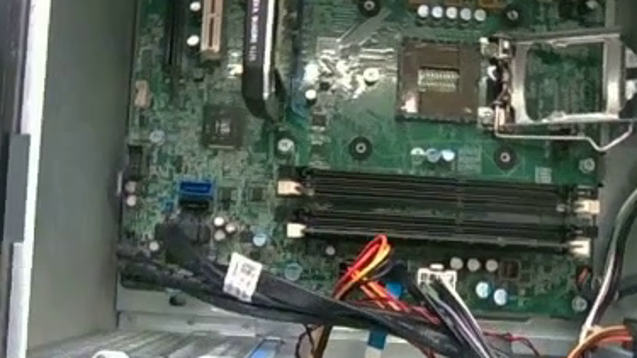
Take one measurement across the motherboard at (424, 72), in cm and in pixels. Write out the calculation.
Physical size ~ 24.6 cm
Edges: (135, 50), (619, 88)
Size in pixels = sqrt((619 - 135)**2 + (88 - 50)**2) = 485 px
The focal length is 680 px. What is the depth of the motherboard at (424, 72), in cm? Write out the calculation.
Distance = focal length * physical size / size in pixels = 680 * 24.6 / 485 = 34.5 cm
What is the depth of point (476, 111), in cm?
35.0
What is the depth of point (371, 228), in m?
0.340
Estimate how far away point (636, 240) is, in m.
0.360
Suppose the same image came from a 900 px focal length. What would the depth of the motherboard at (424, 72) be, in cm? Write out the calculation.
Distance = focal length * physical size / size in pixels = 900 * 24.6 / 485 = 45.6 cm
